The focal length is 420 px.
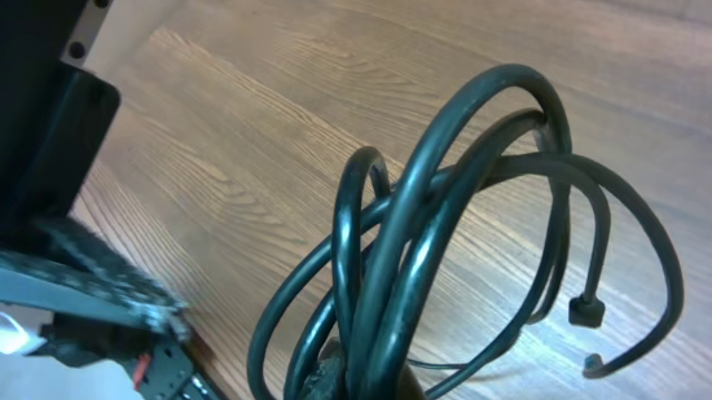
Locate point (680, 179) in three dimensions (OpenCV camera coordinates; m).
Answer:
(0.363, -0.023, 0.452)

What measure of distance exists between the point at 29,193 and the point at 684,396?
1.645ft

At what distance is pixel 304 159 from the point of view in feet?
2.081

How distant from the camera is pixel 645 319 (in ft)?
1.328

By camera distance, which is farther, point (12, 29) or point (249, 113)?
point (249, 113)

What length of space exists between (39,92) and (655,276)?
510 mm

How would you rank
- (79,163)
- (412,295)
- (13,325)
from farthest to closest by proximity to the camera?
(13,325)
(79,163)
(412,295)

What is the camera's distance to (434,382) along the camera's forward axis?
17.40 inches

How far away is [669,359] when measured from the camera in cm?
38.4

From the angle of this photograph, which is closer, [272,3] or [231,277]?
[231,277]

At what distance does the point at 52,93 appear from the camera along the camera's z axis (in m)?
0.140

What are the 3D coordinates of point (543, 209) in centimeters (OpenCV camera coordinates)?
(22.1, 1.1, 48.6)

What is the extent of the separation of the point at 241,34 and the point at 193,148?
0.853 feet

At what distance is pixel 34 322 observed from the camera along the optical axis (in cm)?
41.8

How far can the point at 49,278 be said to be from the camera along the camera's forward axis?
3.80 inches

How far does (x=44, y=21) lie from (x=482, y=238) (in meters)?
0.449

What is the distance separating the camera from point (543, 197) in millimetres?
493
